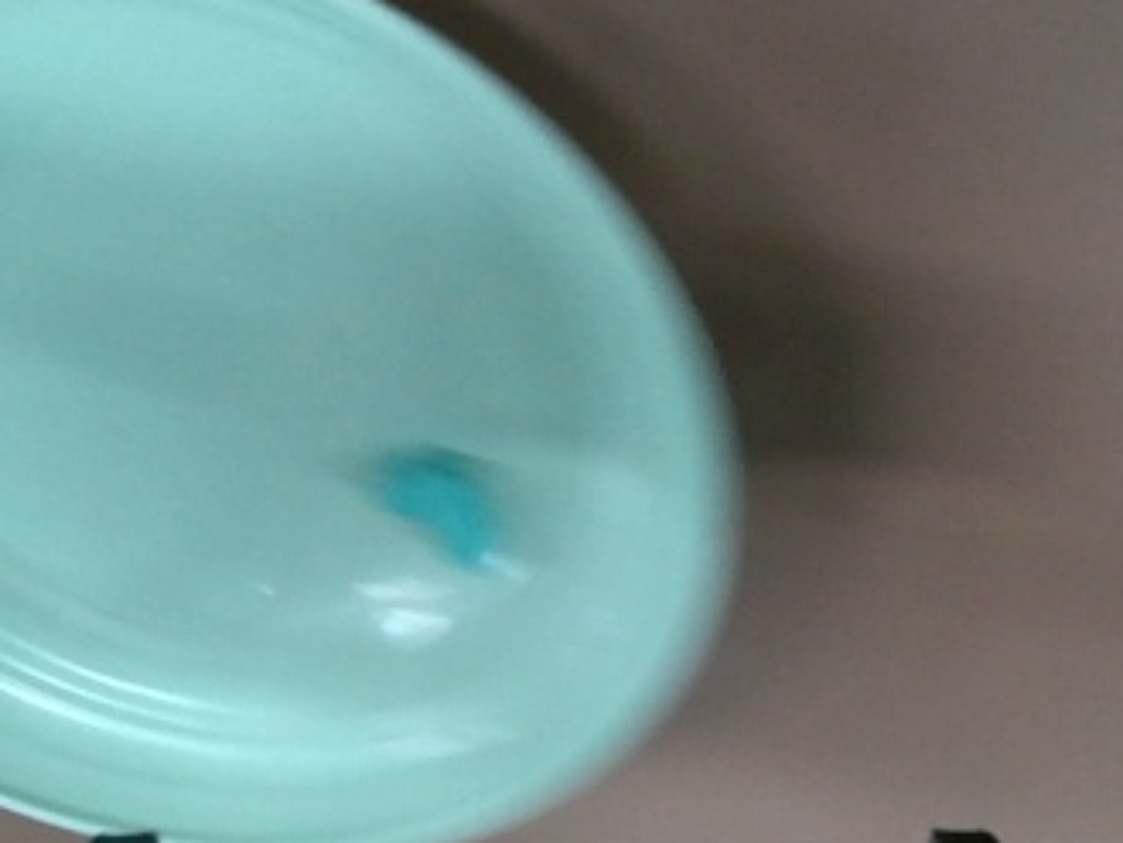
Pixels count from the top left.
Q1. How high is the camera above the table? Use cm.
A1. 19.9 cm

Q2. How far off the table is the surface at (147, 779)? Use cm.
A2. 1.9 cm

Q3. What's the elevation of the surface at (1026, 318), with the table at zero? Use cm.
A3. 0.0 cm

